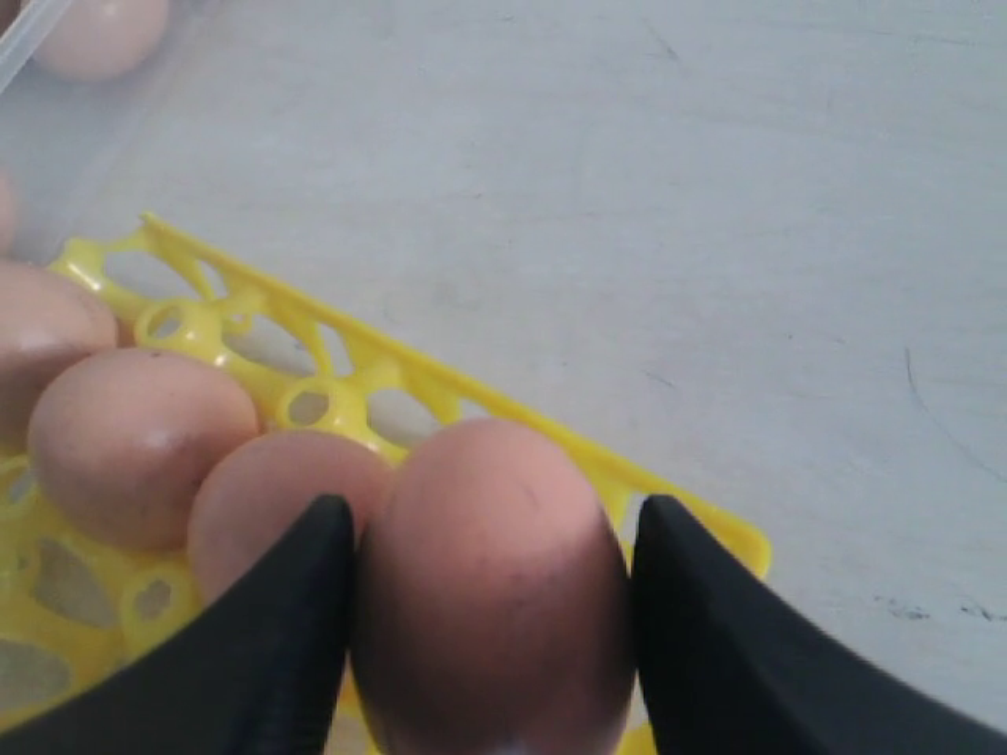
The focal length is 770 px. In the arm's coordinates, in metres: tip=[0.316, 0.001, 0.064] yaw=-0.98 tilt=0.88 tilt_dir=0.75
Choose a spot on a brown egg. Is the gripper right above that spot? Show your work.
Brown egg: at (491, 645)
Going straight down, the gripper lands at: (496, 549)
Gap right in the picture: about 0.002 m
Gap up in the picture: about -0.016 m
Picture right, in the arm's axes = (cos(yaw), sin(yaw)) = (cos(-0.98), sin(-0.98)) = (0.557, -0.830)
Picture up, in the arm's axes = (-sin(yaw), cos(yaw)) = (0.830, 0.557)
Move = gap right * picture right + gap up * picture up = 0.002 * (0.557, -0.830) + (-0.016) * (0.830, 0.557) = (-0.012, -0.011) m
Goal = tip + move = (0.316, 0.001) + (-0.012, -0.011) = (0.304, -0.010) m
Distance to move = sqrt((-0.012)^2 + (-0.011)^2) = 0.016 m
Lined up (within 0.02 m)? 0.016 < 0.02, so yes
